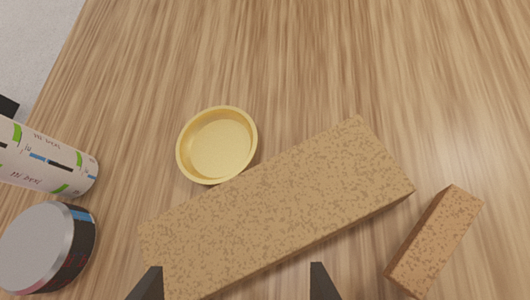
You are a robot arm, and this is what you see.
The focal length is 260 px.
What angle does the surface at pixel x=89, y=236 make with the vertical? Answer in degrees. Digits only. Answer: 0
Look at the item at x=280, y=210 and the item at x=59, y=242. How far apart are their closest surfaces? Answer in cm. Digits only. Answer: 7
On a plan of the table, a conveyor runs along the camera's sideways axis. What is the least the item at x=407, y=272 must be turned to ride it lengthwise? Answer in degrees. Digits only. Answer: 48
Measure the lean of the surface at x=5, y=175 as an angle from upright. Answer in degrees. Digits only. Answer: 0
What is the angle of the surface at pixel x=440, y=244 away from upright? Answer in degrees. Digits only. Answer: 90
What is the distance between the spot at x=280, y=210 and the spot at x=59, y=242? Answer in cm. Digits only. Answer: 21
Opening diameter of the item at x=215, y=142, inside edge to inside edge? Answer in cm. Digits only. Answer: 8
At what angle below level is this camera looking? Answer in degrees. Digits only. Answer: 63
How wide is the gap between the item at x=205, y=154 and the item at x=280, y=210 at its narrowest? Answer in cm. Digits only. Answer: 1
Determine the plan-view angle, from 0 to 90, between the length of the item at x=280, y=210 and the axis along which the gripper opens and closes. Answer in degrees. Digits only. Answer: 23
